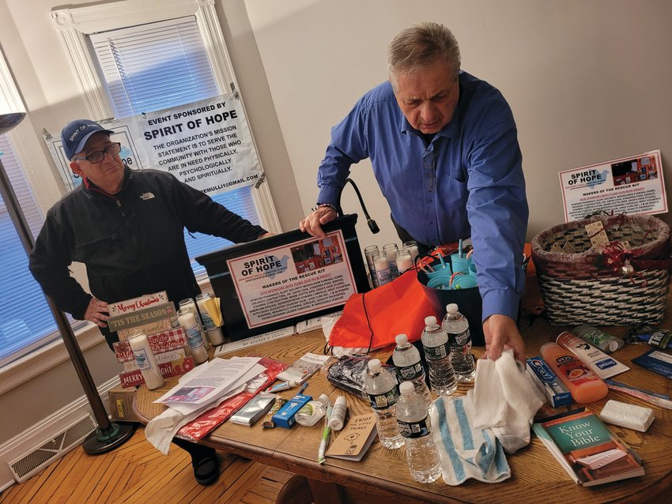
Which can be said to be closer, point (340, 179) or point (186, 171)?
point (340, 179)

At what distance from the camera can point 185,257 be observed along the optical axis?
2.42 metres

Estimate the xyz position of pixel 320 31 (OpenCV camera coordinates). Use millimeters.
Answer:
(-98, -1398, 2838)

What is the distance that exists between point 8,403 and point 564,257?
2832mm

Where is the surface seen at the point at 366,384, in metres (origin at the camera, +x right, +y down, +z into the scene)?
(0.07, 0.31, 1.05)

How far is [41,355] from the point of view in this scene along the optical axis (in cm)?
254

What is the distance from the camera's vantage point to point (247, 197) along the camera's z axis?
332 cm

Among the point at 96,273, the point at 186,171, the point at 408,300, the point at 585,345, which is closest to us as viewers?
the point at 585,345

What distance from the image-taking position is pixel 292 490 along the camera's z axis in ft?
5.21

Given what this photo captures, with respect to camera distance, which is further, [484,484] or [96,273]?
[96,273]

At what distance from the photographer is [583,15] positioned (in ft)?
6.07

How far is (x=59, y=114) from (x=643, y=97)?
3010 mm

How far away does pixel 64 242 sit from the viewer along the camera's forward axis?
2.24 meters

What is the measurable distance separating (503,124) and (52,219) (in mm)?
2111

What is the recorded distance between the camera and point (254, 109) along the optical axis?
321 cm

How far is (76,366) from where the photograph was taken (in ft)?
7.90

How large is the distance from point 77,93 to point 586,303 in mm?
2919

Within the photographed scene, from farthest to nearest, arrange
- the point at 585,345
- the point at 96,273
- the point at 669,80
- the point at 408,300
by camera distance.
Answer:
1. the point at 96,273
2. the point at 669,80
3. the point at 408,300
4. the point at 585,345

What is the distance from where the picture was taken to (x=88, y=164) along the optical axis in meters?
2.12

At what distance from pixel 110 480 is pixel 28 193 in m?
1.64

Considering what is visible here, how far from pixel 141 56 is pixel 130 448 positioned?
2.42 m

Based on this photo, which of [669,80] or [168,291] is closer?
[669,80]

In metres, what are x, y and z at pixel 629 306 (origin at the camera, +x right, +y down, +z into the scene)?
(0.76, 0.14, 1.16)
